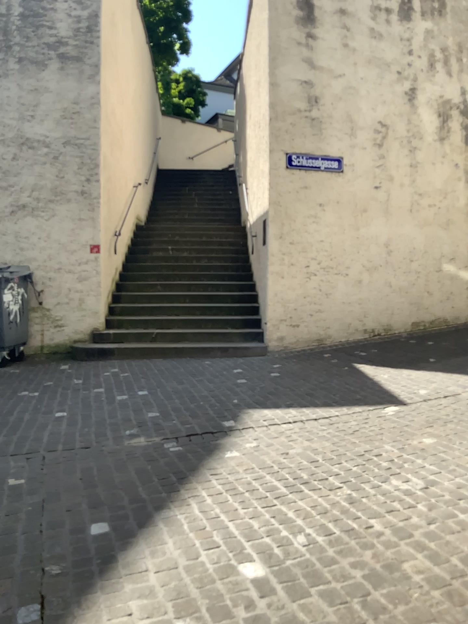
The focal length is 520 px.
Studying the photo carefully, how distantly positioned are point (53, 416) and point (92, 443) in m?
0.94

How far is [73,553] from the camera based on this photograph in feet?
7.34

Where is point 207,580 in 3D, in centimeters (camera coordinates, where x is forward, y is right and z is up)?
(202, -11, -106)

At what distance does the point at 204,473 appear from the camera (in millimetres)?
3176

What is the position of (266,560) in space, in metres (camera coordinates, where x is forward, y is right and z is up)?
(2.16, 0.13, -1.05)

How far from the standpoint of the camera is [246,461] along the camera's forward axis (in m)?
3.38

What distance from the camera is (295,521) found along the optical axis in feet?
8.18

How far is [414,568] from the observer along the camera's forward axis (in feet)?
6.86

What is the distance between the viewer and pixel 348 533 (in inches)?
93.0

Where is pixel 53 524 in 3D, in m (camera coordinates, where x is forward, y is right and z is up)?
(2.53, -0.89, -1.05)

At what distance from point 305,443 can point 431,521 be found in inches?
51.0

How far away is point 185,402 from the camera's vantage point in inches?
196

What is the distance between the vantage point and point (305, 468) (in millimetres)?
3184

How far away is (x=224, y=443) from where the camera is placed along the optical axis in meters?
3.76

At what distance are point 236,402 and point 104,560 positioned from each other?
2.86 meters
